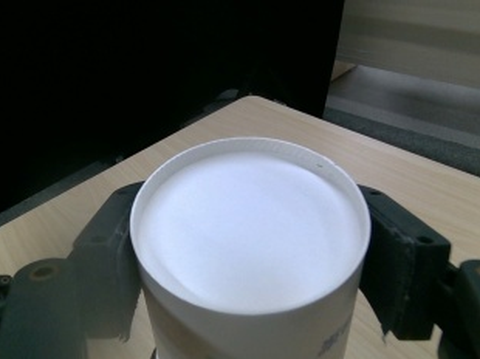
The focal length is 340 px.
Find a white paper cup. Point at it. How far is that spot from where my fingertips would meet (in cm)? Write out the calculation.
Where the fingertips would meet: pixel (241, 204), depth ≈ 11.2 cm
White paper cup: pixel (250, 218), depth ≈ 8.2 cm
Ahead = object depth − fingertip depth = 8.2 − 11.2 = -3.0 cm
Right of the fingertips ≈ 0.0 cm
Down from the fingertips ≈ 0.2 cm
Straight-line distance = √(ahead² + right² + down²) = √((-3.0)² + 0.0² + 0.2²) = 3.0 cm
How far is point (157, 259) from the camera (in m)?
0.075
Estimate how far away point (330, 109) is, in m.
1.929
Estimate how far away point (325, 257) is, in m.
0.073
